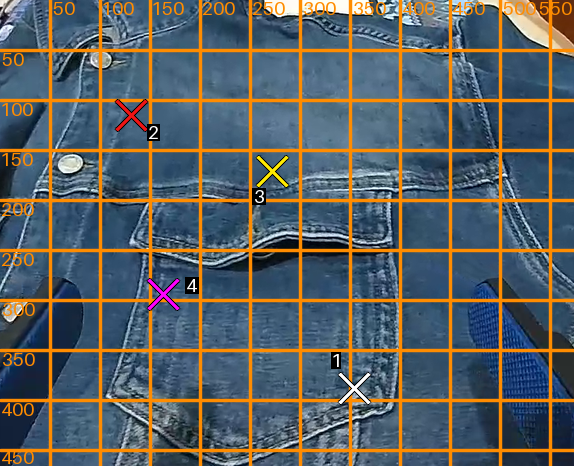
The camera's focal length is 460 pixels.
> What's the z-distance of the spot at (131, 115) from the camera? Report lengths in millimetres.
281 millimeters
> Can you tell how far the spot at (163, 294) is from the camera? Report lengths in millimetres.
209 millimeters
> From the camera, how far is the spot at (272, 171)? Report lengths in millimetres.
252 millimeters
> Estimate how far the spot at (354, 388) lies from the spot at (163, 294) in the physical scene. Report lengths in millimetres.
100 millimeters
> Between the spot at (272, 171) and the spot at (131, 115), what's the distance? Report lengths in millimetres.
108 millimeters
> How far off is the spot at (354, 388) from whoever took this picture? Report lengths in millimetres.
159 millimeters
